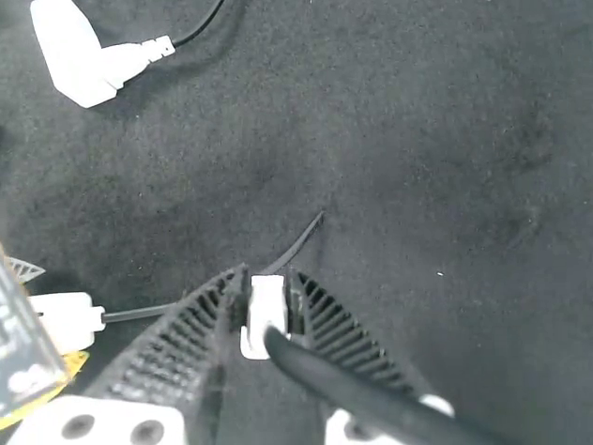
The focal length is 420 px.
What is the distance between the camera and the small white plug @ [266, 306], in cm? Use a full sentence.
In camera coordinates, the small white plug @ [266, 306] has a depth of 11.9 centimeters.
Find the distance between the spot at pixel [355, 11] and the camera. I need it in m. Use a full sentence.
The estimated depth of the spot at pixel [355, 11] from the camera is 0.226 meters.
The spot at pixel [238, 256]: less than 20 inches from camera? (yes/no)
Yes.
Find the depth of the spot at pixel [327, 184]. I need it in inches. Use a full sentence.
The spot at pixel [327, 184] lies at roughly 8.7 inches from the camera.
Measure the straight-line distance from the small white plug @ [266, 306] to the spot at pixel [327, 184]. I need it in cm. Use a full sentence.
The 3D distance between the small white plug @ [266, 306] and the spot at pixel [327, 184] comes to 11.4 centimeters.
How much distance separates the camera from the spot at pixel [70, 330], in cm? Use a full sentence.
The spot at pixel [70, 330] appears at a camera distance of 19.1 centimeters.
